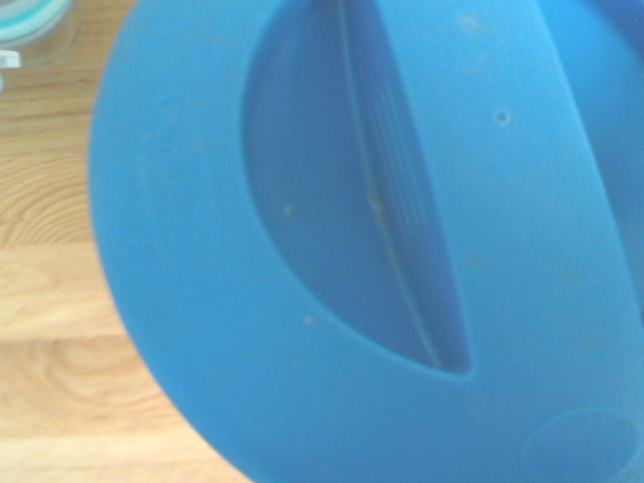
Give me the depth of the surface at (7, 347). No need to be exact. 34 centimeters.
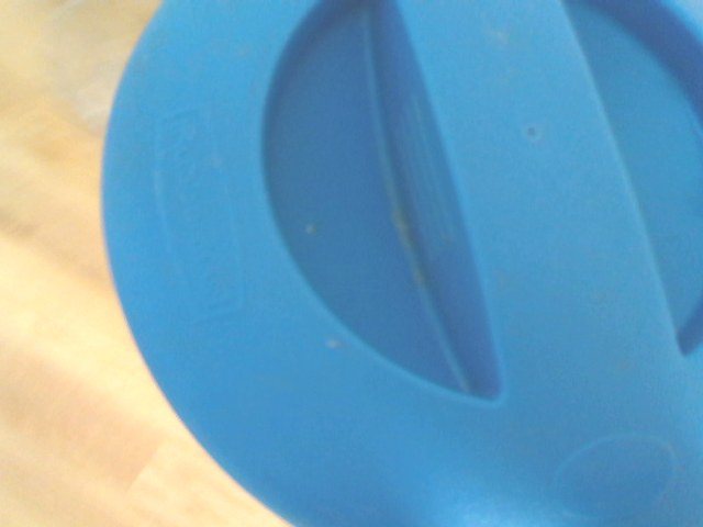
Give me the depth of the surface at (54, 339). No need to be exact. 44 centimeters.
